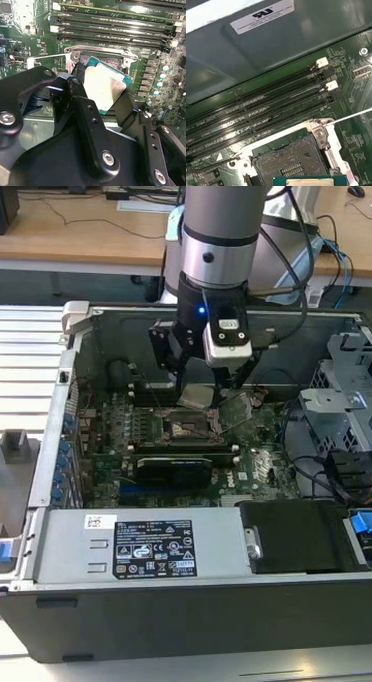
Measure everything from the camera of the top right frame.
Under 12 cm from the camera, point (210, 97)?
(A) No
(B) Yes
A
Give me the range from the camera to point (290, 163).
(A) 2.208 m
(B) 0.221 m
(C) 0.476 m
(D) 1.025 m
B
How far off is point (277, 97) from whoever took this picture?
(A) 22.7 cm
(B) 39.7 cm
A
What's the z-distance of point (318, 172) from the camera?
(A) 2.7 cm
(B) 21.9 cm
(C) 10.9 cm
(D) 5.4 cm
B
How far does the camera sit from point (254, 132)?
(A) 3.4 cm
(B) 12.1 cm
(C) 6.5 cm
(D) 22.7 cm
D
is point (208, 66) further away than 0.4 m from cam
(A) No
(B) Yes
A
